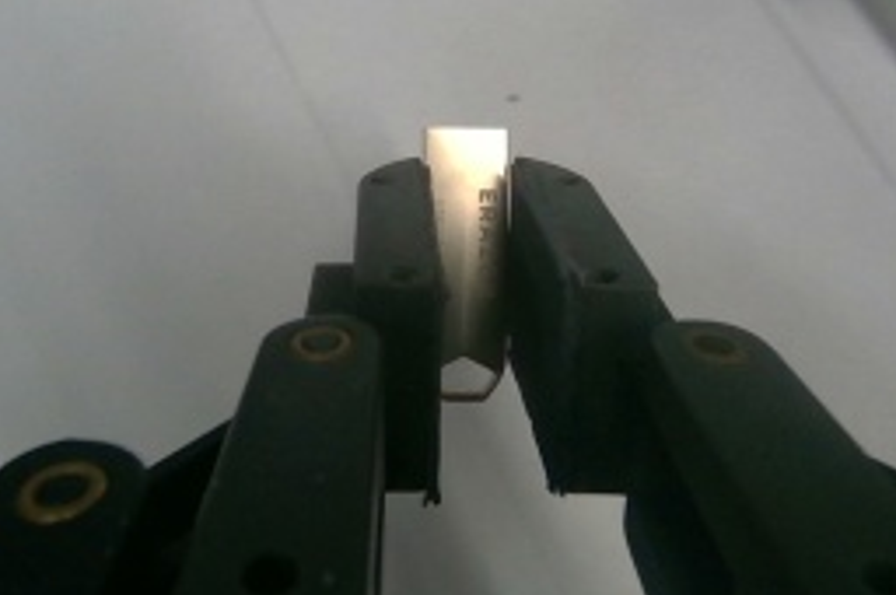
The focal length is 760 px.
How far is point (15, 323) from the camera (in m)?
0.156
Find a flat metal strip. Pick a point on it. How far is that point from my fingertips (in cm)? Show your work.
Where the fingertips would meet: at (457, 232), depth ≈ 11.2 cm
Flat metal strip: at (470, 204), depth ≈ 9.9 cm
Forward = object depth − fingertip depth = 9.9 − 11.2 = -1.3 cm
Right of the fingertips ≈ 0.1 cm
Down from the fingertips ≈ -0.4 cm
Straight-line distance = √(forward² + right² + down²) = √((-1.3)² + 0.1² + (-0.4)²) = 1.4 cm
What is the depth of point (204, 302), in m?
0.153
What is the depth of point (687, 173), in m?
0.148
